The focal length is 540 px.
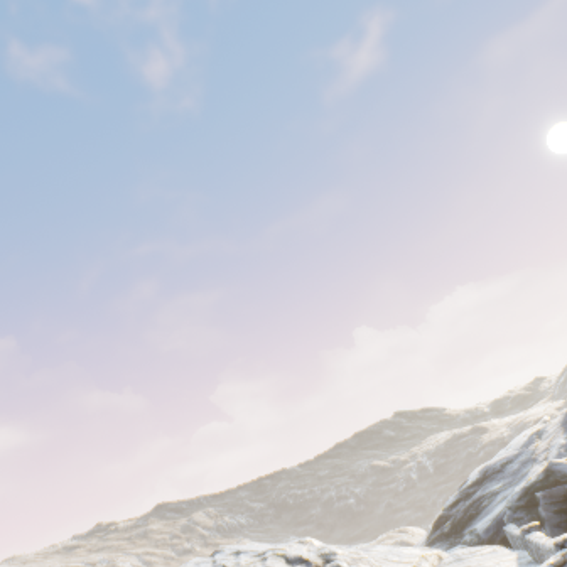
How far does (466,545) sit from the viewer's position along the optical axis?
25.4 metres

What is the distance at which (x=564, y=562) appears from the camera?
12347 millimetres

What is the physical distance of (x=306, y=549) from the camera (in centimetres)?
2229

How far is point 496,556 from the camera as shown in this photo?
2018 cm

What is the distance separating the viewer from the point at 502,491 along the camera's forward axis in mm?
28306

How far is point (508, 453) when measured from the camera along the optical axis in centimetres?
3148

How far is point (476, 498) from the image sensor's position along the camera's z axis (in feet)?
98.3

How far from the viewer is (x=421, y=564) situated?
2377cm

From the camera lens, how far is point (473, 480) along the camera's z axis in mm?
31972
